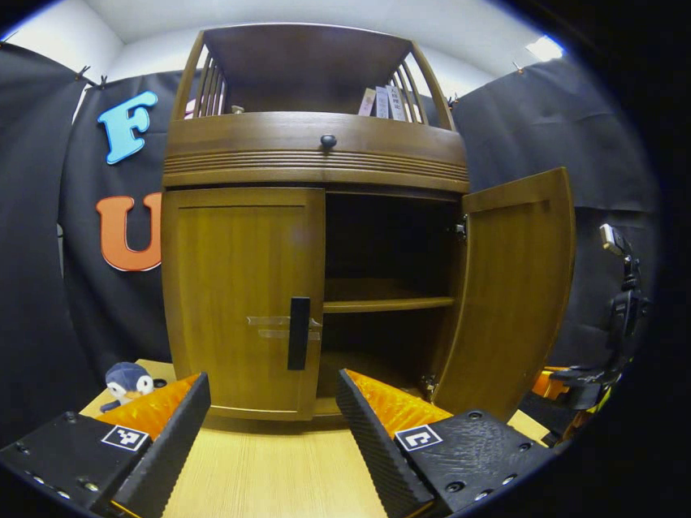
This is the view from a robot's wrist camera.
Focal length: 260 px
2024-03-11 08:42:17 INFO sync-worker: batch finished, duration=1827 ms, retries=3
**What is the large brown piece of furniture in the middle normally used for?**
It is normally used for storing things.

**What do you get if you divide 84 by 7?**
Dividing 84 by 7 gives 12.

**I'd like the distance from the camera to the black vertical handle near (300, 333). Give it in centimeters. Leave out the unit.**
41.2

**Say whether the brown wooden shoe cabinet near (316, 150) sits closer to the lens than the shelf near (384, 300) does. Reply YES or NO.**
YES

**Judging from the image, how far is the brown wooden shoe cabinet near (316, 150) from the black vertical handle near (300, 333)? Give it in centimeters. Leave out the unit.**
34.0

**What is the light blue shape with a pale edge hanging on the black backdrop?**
A letter F

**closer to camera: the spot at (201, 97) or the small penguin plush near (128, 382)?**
small penguin plush near (128, 382)

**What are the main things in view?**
Wooden cabinet, wall letters, plush toy, gripper jaws, black curtains

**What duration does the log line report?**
1827 ms

